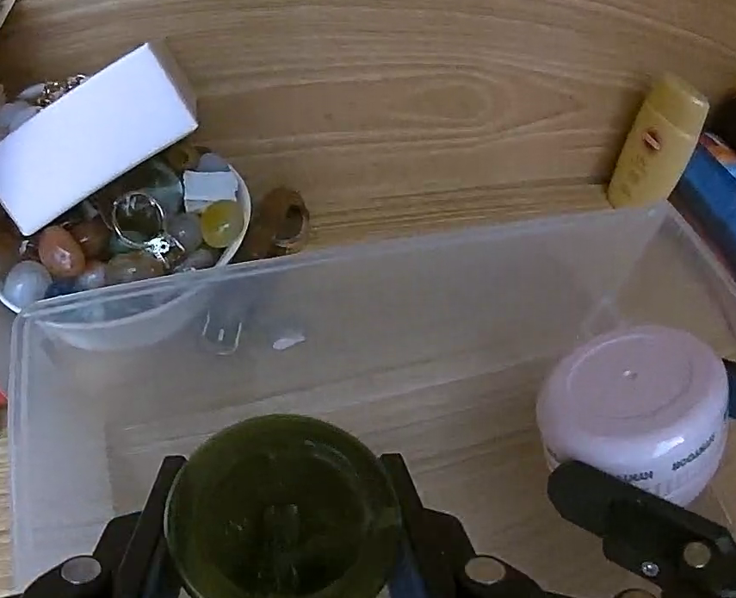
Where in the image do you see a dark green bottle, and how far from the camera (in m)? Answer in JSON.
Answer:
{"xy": [284, 536], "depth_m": 0.081}

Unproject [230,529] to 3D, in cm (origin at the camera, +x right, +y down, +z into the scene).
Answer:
(-2.2, 3.8, 8.0)

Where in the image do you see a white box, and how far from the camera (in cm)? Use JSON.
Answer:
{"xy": [89, 142], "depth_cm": 14.7}

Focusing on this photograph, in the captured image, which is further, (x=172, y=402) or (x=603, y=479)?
(x=172, y=402)

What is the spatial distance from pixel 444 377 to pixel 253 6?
18.0 cm

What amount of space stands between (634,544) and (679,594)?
0.019 meters

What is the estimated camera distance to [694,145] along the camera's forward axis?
0.278 meters

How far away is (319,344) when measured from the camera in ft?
0.638

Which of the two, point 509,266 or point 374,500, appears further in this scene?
point 509,266

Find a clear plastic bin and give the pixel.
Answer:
[46, 332]

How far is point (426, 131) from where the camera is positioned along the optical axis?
28.3cm

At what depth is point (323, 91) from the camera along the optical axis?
0.802 ft

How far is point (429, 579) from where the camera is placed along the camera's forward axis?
7.6 centimetres

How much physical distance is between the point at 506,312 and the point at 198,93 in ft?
0.546

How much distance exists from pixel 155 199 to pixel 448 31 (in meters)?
0.166

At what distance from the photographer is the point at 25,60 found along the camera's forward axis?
174mm

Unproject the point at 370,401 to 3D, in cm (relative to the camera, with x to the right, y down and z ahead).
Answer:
(0.1, 4.1, 21.2)

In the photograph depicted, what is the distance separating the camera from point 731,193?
27.6 centimetres

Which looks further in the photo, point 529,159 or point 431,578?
point 529,159

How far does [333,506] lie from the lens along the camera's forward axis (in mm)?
87
